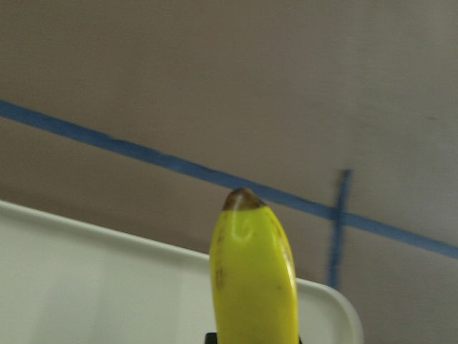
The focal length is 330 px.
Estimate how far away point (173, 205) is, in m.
0.22
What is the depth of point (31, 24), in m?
0.21
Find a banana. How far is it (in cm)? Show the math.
Pixel: (252, 264)
Edge pixels: (211, 269), (293, 264)
Span in pixels = sqrt((293 - 211)**2 + (269 - 264)**2) = 82 px
True span ~ 3.0 cm
Depth = focal length * true span / span in pixels = 330 * 3.0 / 82 = 12.1 cm
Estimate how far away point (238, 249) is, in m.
0.12
